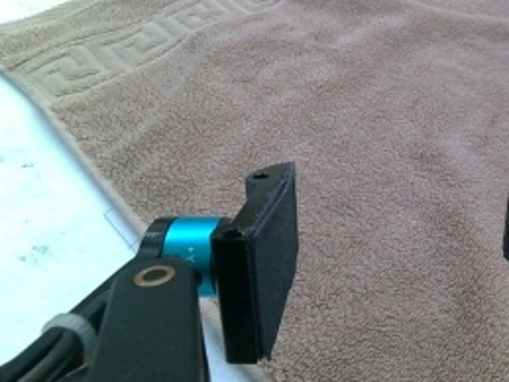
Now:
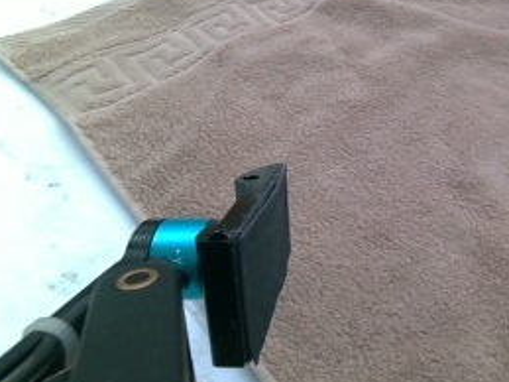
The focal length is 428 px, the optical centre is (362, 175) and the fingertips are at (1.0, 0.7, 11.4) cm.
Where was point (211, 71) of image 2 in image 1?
[183, 58]
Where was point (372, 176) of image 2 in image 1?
[337, 150]
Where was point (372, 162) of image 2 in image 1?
[337, 138]
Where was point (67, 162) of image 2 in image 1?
[41, 144]
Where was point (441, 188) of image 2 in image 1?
[403, 160]
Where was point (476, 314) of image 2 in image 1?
[433, 274]
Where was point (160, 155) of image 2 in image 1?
[131, 135]
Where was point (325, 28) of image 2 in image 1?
[296, 16]
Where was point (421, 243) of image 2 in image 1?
[382, 211]
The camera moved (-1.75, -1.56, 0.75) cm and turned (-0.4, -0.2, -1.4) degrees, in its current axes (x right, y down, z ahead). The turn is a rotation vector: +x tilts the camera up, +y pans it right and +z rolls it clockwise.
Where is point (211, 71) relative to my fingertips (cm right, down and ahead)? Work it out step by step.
Match in image 1: (183, 58)
Lens distortion: small
With the camera's turn undone = (183, 58) rotated by (0.4, 0.2, 1.4) degrees = (187, 51)
Disparity in x = 187 - 211 = -24 px
Pixels from centre = 187 - 362 = -175 px
Depth = (focal length × move right - pixels from centre × move ahead) / disparity = (428 × (-1.75) - (-175) × 0.75) / (-24) = (-749 - (-131.25)) / (-24) = -617.75 / (-24) = 25.7 cm
Right of the camera = (x - centre x) × depth / focal length = (211 - 362) × 25.7 / 428 = -9.1 cm
Down from the camera = (y - centre y) × depth / focal length = (71 - 175) × 25.7 / 428 = -6.2 cm
Offset = (right, down, depth) - fingertips = (-9.1, -6.2, 25.7) - (1.0, 0.7, 11.4) = (-10.1, -6.9, 14.3) cm
If I closed now, would that point be between the fingertips? no
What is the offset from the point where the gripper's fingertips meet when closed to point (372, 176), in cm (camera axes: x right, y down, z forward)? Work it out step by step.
Match in image 1: (337, 150)
Lens distortion: small
With the camera's turn undone = (337, 150) rotated by (0.4, 0.2, 1.4) degrees = (339, 146)
Disparity in x = 339 - 372 = -33 px
Pixels from centre = 339 - 362 = -23 px
Depth = (focal length × move right - pixels from centre × move ahead) / disparity = (428 × (-1.75) - (-23) × 0.75) / (-33) = (-749 - (-17.25)) / (-33) = -731.75 / (-33) = 22.2 cm
Right of the camera = (x - centre x) × depth / focal length = (372 - 362) × 22.2 / 428 = 0.5 cm
Down from the camera = (y - centre y) × depth / focal length = (176 - 175) × 22.2 / 428 = 0.1 cm
Offset = (right, down, depth) - fingertips = (0.5, 0.1, 22.2) - (1.0, 0.7, 11.4) = (-0.5, -0.6, 10.8) cm
If I closed now, would that point be between the fingertips? no
